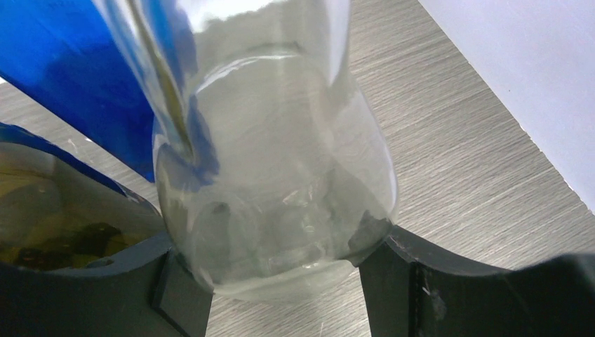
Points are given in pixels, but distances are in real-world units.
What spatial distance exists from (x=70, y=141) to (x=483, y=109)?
0.414m

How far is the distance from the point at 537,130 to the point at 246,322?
329 mm

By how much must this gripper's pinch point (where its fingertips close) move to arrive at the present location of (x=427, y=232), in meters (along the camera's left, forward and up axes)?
(-0.119, 0.113, -0.034)

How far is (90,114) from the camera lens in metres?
0.181

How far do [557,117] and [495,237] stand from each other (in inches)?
5.19

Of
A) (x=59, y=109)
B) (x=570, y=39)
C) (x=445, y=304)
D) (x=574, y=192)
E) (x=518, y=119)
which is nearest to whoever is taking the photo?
(x=445, y=304)

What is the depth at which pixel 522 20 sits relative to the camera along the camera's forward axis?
0.276 m

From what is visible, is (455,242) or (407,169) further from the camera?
(407,169)

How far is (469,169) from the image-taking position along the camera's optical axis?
0.283 m

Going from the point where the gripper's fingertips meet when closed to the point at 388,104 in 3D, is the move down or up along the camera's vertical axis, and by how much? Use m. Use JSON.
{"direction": "up", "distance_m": 0.087}

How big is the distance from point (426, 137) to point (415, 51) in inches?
4.19

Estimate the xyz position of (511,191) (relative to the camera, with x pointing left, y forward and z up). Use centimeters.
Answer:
(-20.0, 27.5, -1.7)

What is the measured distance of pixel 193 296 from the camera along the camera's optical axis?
0.331 ft

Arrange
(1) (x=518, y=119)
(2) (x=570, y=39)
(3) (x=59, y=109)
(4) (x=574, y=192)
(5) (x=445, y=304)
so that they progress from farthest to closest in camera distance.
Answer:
(1) (x=518, y=119), (4) (x=574, y=192), (2) (x=570, y=39), (3) (x=59, y=109), (5) (x=445, y=304)

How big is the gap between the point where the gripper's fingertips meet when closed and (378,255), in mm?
56

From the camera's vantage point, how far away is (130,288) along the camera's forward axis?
6.3 centimetres

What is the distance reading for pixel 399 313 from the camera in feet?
0.275

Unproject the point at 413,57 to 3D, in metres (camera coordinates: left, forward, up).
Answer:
(-0.131, 0.329, 0.125)

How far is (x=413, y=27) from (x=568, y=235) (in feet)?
0.845

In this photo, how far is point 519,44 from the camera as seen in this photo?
0.287m

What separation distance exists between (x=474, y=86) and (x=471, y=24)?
71 millimetres

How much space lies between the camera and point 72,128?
0.301 metres

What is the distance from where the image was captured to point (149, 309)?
0.072m

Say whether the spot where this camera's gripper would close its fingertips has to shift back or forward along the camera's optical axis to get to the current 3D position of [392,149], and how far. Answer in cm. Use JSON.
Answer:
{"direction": "forward", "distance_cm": 14.1}

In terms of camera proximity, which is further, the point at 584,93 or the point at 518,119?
the point at 518,119

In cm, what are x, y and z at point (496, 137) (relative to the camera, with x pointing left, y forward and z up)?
(-19.8, 29.4, 3.4)

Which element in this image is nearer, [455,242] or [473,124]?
[455,242]
